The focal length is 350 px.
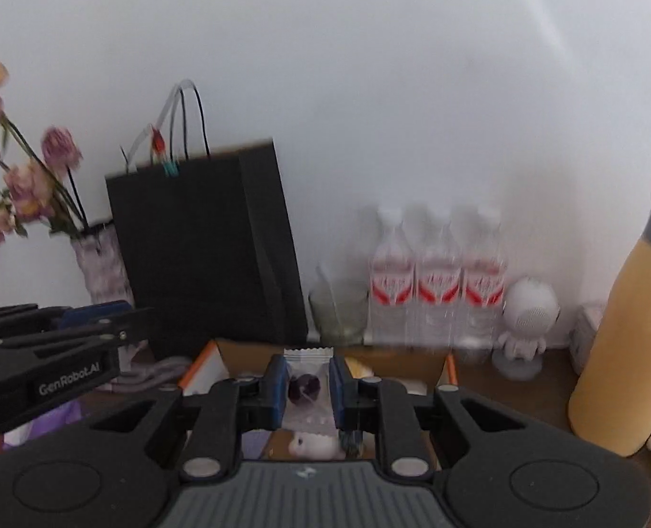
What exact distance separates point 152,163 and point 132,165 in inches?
3.01

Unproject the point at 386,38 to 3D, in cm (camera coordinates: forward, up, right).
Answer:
(36.1, 27.3, 7.6)

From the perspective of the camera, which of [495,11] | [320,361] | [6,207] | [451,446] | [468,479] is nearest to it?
[468,479]

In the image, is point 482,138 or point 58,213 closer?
point 482,138

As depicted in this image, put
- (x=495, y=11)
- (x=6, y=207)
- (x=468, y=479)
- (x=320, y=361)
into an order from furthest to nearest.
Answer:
(x=6, y=207), (x=495, y=11), (x=320, y=361), (x=468, y=479)

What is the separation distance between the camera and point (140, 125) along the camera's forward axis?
48.7 centimetres

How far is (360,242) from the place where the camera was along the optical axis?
1.614 feet

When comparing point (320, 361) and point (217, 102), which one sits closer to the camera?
point (320, 361)

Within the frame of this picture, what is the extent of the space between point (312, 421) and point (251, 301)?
32.7 centimetres

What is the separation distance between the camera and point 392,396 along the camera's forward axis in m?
0.09

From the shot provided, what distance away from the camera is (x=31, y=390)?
9.0 cm

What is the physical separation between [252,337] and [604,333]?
44.5 centimetres

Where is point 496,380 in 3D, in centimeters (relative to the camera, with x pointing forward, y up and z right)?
(43.4, -15.9, 24.0)

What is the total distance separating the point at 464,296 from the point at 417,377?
12.0cm

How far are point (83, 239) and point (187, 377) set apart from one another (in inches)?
11.40

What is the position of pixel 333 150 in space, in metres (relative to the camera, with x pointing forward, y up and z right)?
(0.443, 0.147, 0.012)

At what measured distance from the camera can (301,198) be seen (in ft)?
1.59

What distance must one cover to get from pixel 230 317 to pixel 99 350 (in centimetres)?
34.2

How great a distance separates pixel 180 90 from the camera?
0.44 m

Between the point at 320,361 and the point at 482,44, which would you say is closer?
the point at 320,361

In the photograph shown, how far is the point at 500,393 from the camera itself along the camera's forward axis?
0.41 metres

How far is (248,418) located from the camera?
0.287 ft

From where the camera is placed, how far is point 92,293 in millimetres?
522
